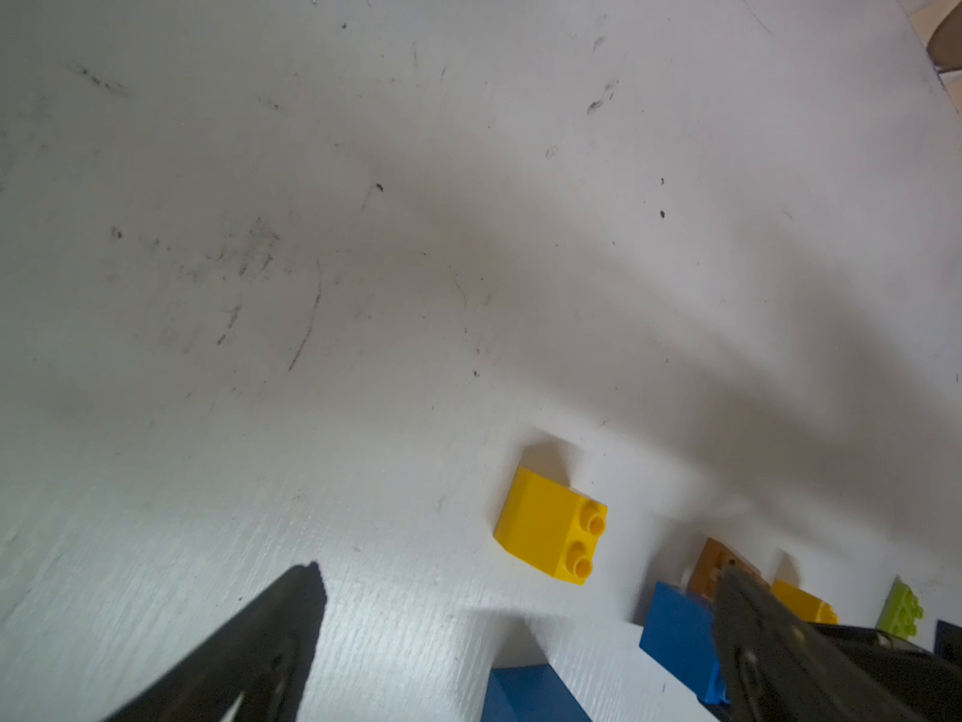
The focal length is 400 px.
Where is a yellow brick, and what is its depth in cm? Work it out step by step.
Pixel: (552, 524)
Edges: (504, 506), (594, 548)
Apparent size = √((594 − 504)² + (548 − 506)²) = 99 px
Actual size ≈ 4.0 cm
Depth = focal length × actual size ÷ apparent size = 400 × 4.0 ÷ 99 = 16.2 cm
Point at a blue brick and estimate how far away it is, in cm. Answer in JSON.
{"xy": [677, 640], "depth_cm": 19.8}
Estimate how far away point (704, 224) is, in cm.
23.1
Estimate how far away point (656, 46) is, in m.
0.213
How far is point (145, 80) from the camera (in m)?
0.122
